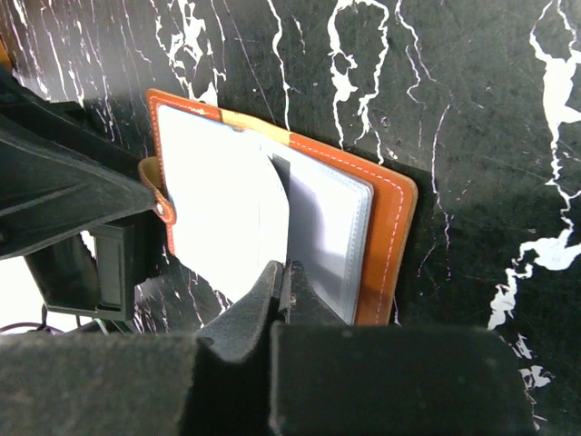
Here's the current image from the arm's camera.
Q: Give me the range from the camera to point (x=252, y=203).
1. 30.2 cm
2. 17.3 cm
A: 2
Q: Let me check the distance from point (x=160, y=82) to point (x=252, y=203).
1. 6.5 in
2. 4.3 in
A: 2
